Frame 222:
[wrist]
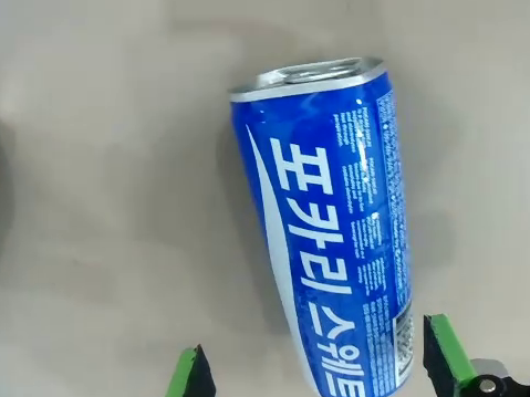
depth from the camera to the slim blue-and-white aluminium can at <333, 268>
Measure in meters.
0.122 m
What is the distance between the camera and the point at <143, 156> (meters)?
0.156 m
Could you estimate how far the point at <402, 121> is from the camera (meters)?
0.158 m
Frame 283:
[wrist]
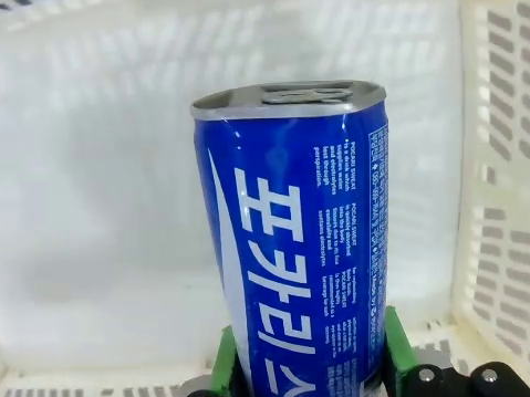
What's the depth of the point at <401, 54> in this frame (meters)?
0.213 m
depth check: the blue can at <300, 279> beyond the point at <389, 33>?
no
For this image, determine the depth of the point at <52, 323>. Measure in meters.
0.252 m
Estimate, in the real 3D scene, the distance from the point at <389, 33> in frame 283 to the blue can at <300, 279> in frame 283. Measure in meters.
0.174 m
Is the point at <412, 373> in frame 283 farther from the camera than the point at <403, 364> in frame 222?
no
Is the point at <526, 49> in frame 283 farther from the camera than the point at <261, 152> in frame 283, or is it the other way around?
the point at <526, 49> in frame 283
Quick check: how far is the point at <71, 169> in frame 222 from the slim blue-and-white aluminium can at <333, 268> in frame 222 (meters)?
0.113 m
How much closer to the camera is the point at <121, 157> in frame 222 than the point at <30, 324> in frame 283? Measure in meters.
0.096 m
